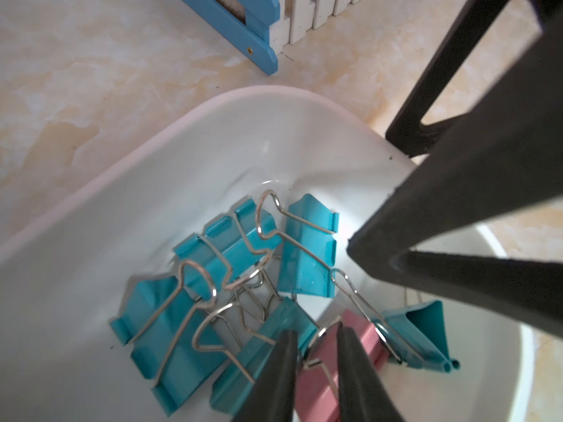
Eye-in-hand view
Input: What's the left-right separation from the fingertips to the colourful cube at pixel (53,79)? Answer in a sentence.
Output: I'd need a view that shows the colourful cube, and this one doesn't.
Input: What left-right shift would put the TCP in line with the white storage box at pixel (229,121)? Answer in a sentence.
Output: The left-right offset of the white storage box at pixel (229,121) with respect to the end effector is 1.6 in left.
